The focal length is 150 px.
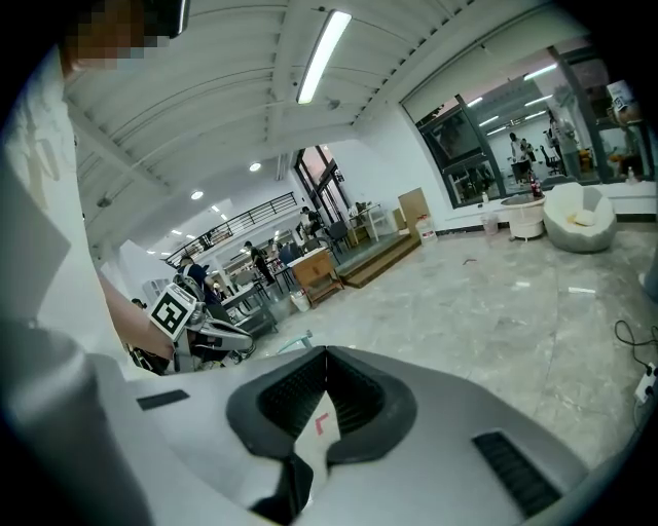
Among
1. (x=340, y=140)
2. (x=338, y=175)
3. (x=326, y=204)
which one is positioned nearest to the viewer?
(x=340, y=140)

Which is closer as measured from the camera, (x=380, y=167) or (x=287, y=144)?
(x=287, y=144)

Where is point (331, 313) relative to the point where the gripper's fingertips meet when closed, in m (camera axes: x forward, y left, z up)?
(1.811, -0.046, -0.488)

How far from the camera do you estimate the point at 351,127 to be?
2.62 meters

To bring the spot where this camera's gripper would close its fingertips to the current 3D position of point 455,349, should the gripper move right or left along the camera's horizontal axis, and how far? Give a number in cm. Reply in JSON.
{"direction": "right", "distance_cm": 76.7}

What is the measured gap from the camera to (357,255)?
10.134 feet

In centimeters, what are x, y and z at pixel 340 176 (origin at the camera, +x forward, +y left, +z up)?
(437.9, -38.3, 293.7)

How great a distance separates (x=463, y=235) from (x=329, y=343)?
8.241 feet

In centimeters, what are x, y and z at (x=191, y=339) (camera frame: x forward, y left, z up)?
(20.6, 23.8, -12.0)

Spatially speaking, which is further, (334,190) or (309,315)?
(334,190)

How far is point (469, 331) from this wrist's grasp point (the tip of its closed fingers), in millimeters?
1165

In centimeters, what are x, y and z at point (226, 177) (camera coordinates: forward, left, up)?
(421.3, 340.7, 314.5)

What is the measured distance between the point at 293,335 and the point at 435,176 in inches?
128.36

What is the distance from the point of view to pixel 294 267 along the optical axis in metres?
2.16

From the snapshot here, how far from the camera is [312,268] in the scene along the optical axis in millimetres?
2233

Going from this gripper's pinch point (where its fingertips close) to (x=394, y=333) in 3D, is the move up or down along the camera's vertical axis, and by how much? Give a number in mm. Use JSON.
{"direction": "down", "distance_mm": 440}

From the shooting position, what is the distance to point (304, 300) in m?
2.33

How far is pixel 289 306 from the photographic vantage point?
8.189ft

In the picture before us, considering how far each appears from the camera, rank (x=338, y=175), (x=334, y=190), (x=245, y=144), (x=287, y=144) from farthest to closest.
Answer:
(x=334, y=190) > (x=338, y=175) > (x=287, y=144) > (x=245, y=144)

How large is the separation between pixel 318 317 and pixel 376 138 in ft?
11.35

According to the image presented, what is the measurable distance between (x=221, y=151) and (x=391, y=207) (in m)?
3.38

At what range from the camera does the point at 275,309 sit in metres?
2.43

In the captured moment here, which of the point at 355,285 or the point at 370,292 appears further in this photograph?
the point at 355,285

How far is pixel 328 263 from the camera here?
2299 mm

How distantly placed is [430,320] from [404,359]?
39.1cm

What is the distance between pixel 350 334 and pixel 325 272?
110.7 cm

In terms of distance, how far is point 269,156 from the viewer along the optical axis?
2.25 metres
